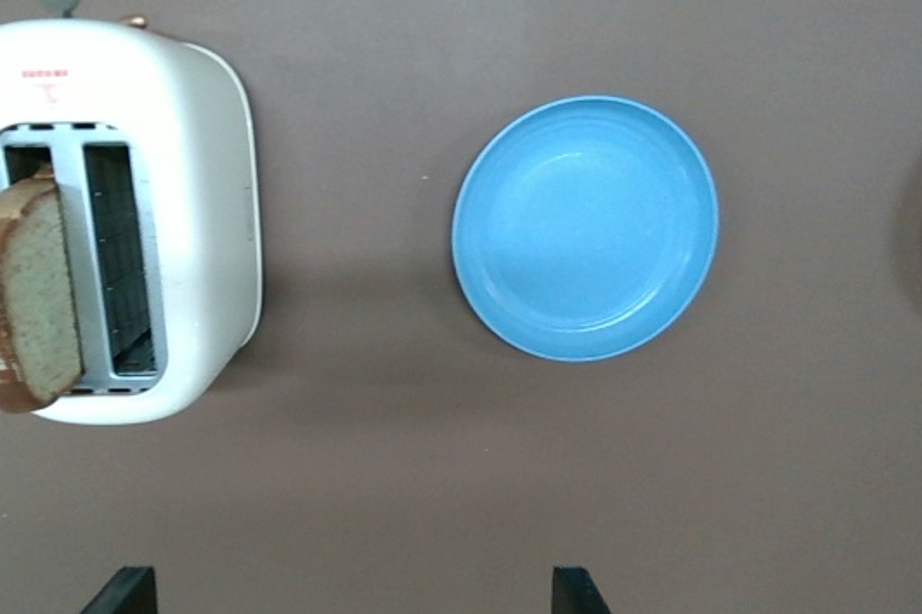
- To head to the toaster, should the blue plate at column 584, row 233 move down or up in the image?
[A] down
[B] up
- [B]
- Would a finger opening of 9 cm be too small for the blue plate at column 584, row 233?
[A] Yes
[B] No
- [A]
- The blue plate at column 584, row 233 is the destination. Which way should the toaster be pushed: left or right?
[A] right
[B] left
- [A]
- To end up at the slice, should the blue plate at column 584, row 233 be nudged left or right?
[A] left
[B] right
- [A]
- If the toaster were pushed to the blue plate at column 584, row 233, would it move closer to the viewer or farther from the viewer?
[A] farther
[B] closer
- [A]
